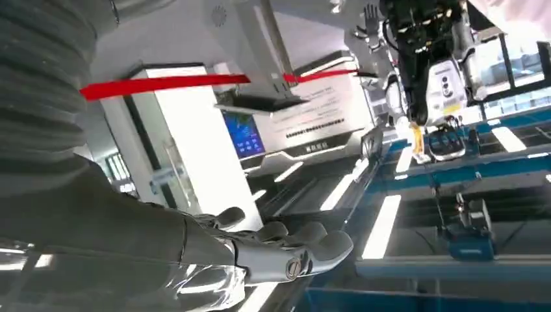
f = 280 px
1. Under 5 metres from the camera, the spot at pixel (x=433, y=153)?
yes
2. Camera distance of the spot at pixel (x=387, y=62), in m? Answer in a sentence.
The spot at pixel (x=387, y=62) sits 1.82 metres from the camera.
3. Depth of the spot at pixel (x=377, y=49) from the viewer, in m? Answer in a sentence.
The estimated depth of the spot at pixel (x=377, y=49) from the camera is 1.84 metres.
